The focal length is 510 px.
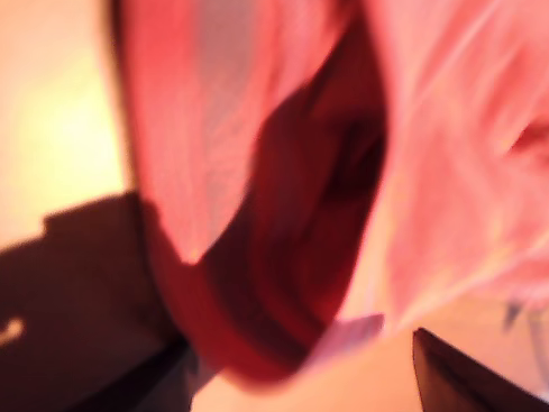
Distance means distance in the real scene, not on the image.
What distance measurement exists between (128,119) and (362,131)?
0.189 feet

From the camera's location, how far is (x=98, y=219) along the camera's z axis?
4.63 inches

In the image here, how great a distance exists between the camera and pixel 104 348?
125mm

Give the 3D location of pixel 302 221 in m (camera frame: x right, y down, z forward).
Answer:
(0.008, 0.004, 0.144)

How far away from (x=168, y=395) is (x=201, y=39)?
3.14 inches

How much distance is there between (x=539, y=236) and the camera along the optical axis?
0.18 metres

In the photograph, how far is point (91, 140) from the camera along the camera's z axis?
11.3 cm

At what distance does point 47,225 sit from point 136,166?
0.02 meters

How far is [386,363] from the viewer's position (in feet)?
0.65

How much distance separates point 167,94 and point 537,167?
14.6cm

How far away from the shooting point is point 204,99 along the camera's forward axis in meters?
0.12

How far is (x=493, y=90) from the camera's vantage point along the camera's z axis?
7.26 inches

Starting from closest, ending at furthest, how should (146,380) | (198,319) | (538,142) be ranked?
(146,380) → (198,319) → (538,142)

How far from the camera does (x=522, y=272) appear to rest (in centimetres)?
20.3

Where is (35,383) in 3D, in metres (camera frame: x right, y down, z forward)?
(-0.055, 0.041, 0.117)

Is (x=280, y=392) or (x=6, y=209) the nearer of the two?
(x=6, y=209)

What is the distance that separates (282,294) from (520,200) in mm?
97

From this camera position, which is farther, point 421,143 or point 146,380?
point 421,143

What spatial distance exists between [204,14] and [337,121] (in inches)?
1.64

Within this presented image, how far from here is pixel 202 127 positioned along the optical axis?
12.6 cm

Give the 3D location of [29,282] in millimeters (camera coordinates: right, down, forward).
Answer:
(-53, 17, 112)

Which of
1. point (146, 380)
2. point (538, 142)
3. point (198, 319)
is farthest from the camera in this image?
point (538, 142)
